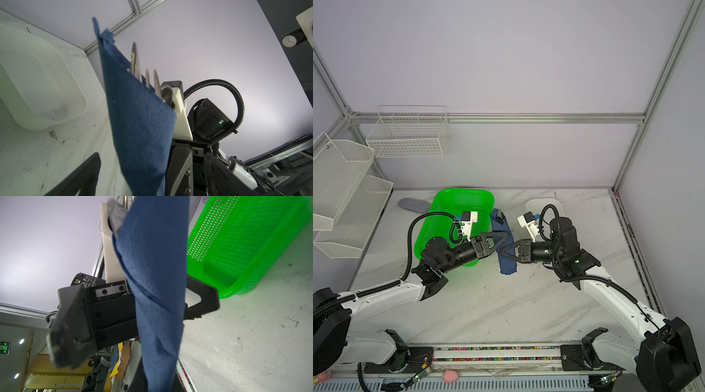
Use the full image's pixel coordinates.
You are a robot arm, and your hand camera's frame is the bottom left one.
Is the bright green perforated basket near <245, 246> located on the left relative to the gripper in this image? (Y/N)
N

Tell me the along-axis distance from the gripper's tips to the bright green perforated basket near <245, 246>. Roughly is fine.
26 centimeters

